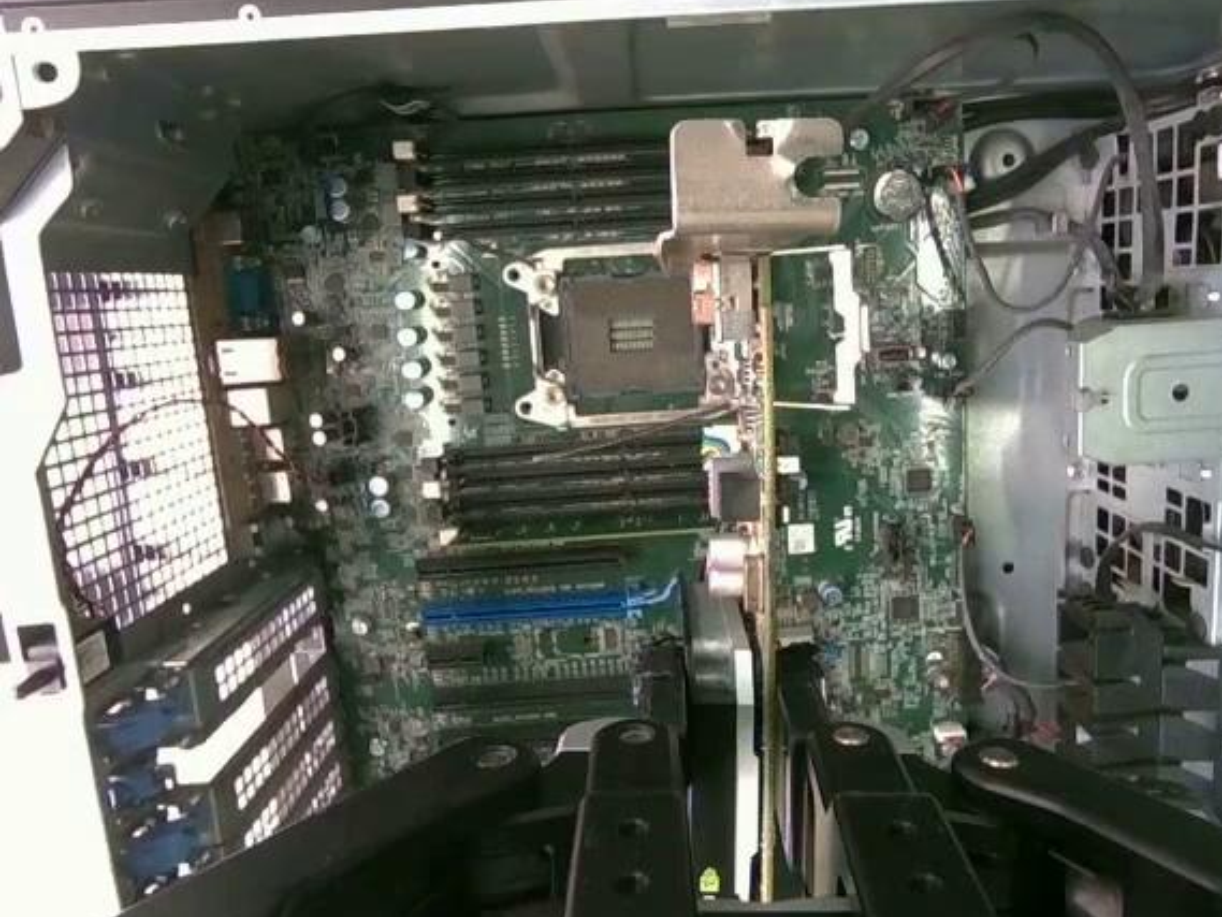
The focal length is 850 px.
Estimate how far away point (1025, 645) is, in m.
0.40
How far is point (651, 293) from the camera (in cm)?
35.4
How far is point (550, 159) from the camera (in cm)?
34.4
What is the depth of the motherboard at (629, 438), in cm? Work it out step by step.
Physical size ≈ 29.7 cm
Edge pixels: (261, 453), (961, 426)
Size in the image = √((961 − 261)² + (453 − 426)²) = 701 px
Distance = focal length × physical size ÷ size in the image = 850 × 29.7 ÷ 701 = 36.0 cm
